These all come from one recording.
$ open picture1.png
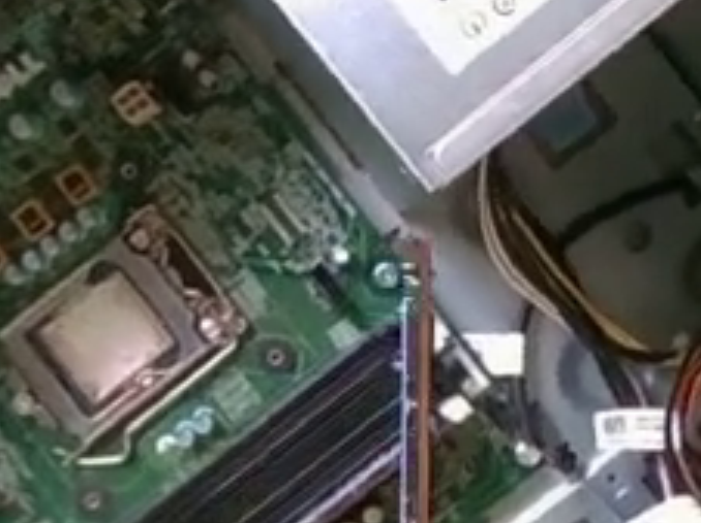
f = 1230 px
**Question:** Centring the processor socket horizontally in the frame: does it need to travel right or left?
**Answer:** Right

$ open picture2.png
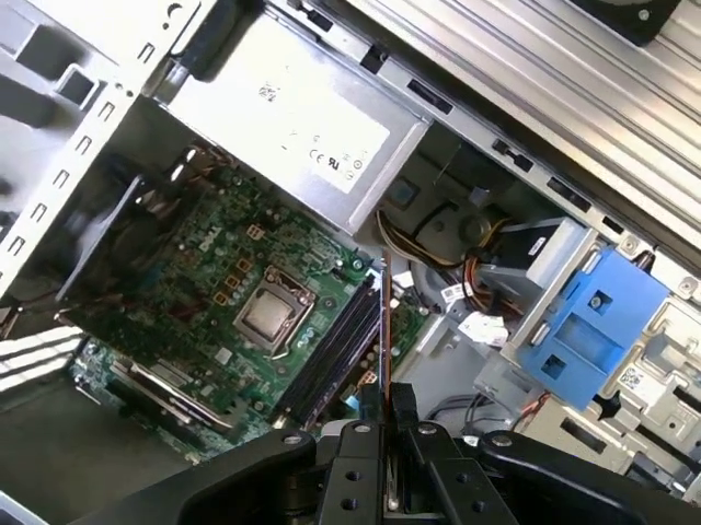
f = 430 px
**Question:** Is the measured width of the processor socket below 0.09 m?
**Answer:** Yes

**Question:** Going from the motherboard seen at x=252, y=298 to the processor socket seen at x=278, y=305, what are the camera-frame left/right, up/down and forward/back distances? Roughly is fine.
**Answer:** 0.02 m to the right, 0.01 m down and 0.00 m forward

